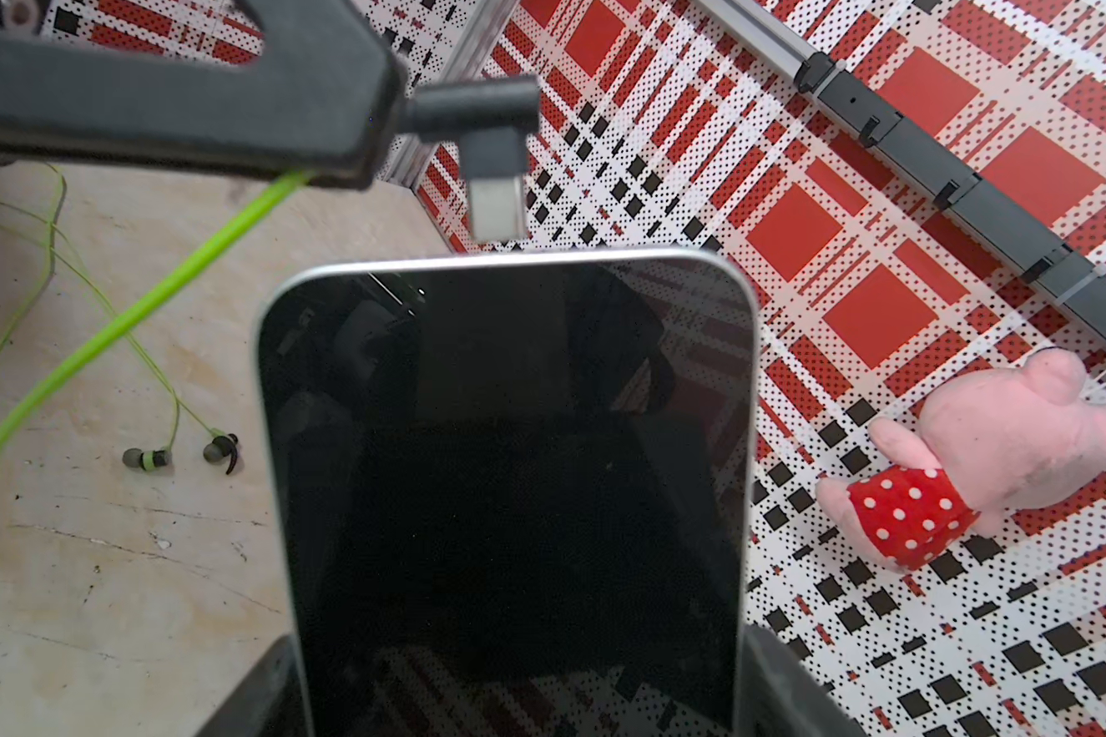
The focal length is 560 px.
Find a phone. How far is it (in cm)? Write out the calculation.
Pixel: (509, 406)
Endpoints: (286, 561), (741, 561)
Span in pixels = 741 - 286 = 455 px
True span ≈ 6.7 cm
Depth = focal length × true span / span in pixels = 560 × 6.7 / 455 = 8.2 cm
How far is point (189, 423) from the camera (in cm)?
41.7
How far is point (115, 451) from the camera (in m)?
0.37
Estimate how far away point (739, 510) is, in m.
0.08
